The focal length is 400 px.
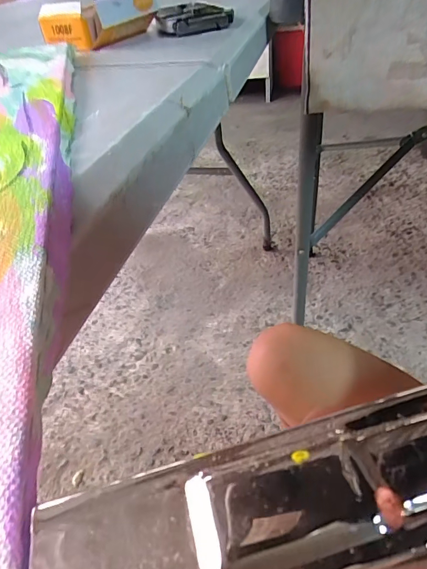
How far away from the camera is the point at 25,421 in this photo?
0.08m

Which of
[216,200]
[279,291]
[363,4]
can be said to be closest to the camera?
[363,4]

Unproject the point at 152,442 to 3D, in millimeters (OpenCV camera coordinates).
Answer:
(-128, 333, 851)

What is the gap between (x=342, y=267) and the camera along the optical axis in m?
1.24

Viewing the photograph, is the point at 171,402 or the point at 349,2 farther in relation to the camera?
the point at 171,402

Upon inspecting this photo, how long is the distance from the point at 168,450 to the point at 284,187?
1.22m

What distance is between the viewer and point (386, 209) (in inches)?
58.17

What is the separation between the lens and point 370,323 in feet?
3.46

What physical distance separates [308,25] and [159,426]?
770mm

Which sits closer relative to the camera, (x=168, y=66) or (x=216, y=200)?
(x=168, y=66)

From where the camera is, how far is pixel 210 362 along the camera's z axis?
1006 mm

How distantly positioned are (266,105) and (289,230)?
144.3 cm

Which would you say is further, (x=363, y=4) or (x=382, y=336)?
(x=382, y=336)

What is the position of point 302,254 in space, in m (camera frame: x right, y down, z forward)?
(0.161, -0.054, 0.728)

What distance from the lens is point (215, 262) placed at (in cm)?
132.0

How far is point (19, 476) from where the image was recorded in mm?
69

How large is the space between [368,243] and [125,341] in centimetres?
83.5

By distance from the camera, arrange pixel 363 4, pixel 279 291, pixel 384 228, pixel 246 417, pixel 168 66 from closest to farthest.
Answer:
1. pixel 168 66
2. pixel 363 4
3. pixel 246 417
4. pixel 279 291
5. pixel 384 228

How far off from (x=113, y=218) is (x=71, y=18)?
1.098 feet

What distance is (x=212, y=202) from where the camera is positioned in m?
1.66

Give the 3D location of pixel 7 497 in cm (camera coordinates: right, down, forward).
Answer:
(-3.4, 3.5, 6.6)

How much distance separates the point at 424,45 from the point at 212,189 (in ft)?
4.41

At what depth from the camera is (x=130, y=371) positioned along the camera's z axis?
1010 millimetres
